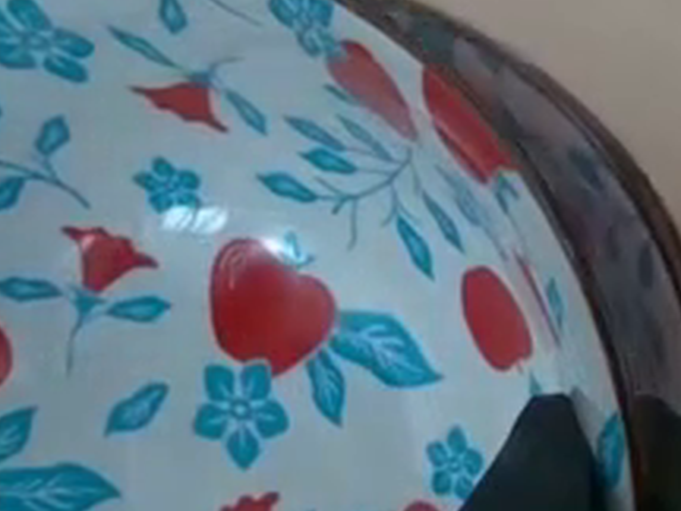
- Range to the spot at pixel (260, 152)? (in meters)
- 0.144 m
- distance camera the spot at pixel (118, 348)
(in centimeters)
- 16.3 cm
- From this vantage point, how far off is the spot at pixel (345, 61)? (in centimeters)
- 11.8 cm
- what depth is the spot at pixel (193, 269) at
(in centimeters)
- 15.8 cm
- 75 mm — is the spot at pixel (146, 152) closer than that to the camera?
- no
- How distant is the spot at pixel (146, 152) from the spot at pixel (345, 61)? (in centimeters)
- 4.2 cm
